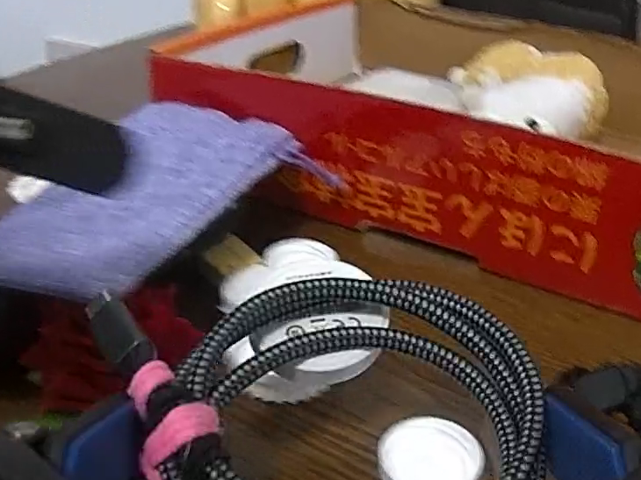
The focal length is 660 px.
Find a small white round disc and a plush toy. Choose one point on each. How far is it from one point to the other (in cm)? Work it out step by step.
Small white round disc: at (429, 459), depth ≈ 18.2 cm
Plush toy: at (556, 95), depth ≈ 36.2 cm
Difference in the image plane ≈ 17.8 cm
Depth difference = 36.2 - 18.2 = 18.0 cm
Straight-line distance = sqrt(difference in the image plane^2 + depth difference^2) = sqrt(17.8^2 + 18.0^2) = 25.3 cm
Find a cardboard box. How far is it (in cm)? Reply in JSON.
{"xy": [600, 225], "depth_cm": 24.3}
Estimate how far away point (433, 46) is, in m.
0.481
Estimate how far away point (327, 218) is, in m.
0.315
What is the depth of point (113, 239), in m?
0.211
